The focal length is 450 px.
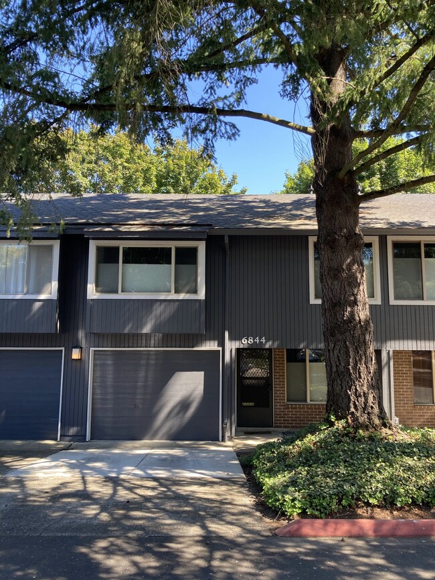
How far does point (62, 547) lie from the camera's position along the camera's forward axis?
4.71 metres

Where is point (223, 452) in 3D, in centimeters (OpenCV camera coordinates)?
(13, 339, 932)

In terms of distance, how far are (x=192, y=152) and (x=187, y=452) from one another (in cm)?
609

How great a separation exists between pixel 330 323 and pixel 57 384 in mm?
6838

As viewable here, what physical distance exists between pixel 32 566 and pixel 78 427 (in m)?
6.40

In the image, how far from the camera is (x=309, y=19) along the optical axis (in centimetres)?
620

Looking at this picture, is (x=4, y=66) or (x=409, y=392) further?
(x=409, y=392)

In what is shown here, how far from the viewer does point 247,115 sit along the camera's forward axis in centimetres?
796

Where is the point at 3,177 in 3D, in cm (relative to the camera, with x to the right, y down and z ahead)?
(-341, -179, 712)

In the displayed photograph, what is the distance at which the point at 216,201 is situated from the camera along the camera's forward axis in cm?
1411

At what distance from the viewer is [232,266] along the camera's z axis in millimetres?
11000

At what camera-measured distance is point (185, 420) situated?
1062cm

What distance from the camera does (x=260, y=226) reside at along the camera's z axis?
10547 mm

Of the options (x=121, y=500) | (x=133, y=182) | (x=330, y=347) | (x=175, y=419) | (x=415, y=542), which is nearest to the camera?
(x=415, y=542)

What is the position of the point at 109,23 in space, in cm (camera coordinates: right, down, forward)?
(-168, -415, 695)

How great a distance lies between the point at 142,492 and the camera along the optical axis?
6605mm

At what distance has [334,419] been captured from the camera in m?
7.19

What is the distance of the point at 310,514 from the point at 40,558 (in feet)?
9.87

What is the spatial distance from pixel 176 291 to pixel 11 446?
5060mm

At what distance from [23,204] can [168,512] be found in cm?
546

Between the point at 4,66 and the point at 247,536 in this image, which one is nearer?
the point at 247,536

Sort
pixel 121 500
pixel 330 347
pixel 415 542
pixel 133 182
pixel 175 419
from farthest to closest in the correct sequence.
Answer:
pixel 133 182, pixel 175 419, pixel 330 347, pixel 121 500, pixel 415 542

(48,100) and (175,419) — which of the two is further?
(175,419)
